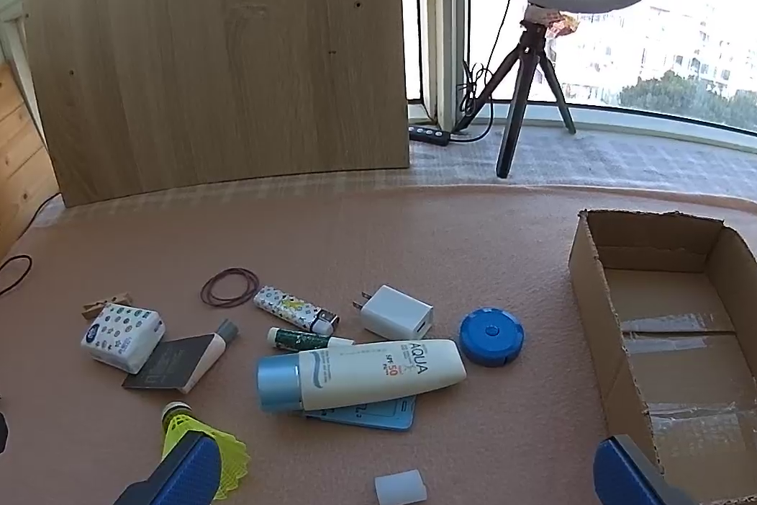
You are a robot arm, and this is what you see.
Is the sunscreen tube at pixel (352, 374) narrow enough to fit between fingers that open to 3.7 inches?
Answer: Yes.
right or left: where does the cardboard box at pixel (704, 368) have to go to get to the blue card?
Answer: Left.
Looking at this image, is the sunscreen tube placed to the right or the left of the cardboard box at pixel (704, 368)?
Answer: Left.
